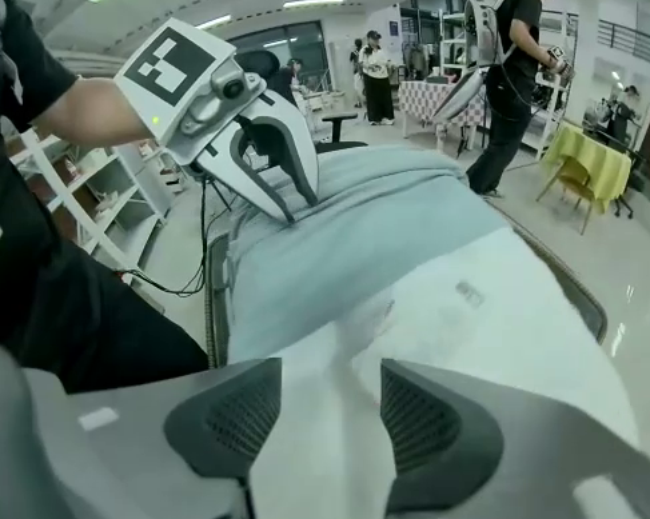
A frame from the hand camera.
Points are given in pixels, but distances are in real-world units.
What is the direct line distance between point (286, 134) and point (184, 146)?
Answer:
Approximately 8.7 centimeters.
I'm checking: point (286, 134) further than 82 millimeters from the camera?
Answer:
Yes.
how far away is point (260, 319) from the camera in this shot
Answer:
Depth: 17.5 centimeters.
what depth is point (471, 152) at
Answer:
Roughly 196.6 centimeters from the viewpoint.
